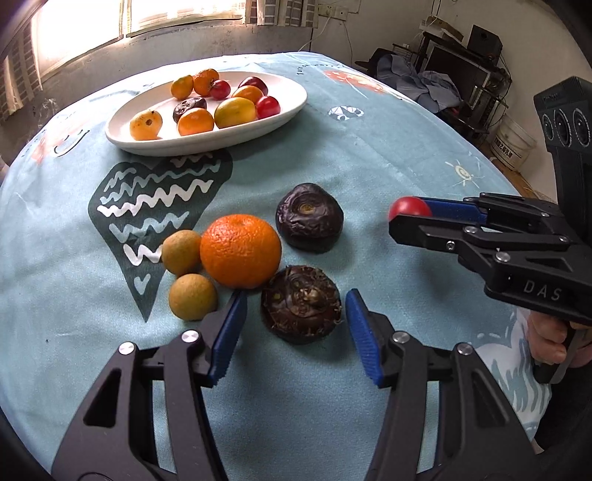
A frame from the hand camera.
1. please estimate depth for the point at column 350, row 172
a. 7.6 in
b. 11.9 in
a
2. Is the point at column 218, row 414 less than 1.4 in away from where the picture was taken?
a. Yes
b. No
b
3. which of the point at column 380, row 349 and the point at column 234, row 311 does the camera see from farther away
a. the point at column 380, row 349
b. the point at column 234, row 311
b
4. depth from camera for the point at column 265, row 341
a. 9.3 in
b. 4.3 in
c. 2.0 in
b
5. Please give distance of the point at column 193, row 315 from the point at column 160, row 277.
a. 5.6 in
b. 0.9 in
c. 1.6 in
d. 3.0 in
c
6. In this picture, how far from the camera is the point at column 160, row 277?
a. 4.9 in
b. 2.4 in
a
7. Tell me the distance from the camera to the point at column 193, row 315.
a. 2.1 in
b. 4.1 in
b
